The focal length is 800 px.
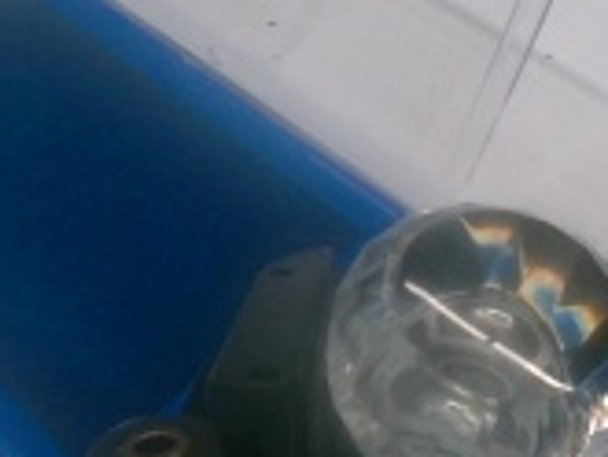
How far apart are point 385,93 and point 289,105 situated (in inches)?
0.95

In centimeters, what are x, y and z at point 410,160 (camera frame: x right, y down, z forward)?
(2.6, -1.6, 18.9)

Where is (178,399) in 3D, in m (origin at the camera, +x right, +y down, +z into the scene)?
(-0.021, 0.029, 0.137)

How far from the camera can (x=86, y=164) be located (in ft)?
0.563

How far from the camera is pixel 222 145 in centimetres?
17.3

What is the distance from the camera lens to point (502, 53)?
212 mm

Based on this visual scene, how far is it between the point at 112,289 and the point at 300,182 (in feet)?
0.138

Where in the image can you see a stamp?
(484,359)

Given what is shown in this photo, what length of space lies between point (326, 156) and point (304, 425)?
0.320 feet

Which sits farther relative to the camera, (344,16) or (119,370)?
(344,16)

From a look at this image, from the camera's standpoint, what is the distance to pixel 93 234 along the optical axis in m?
0.160

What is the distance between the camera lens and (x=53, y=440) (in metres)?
0.134

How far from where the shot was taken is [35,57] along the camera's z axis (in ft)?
0.627

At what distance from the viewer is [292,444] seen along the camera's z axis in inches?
2.98

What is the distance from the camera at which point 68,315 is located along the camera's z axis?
0.489ft

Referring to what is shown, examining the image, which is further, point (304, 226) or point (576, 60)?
point (576, 60)

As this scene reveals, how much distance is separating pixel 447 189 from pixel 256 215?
0.159 ft
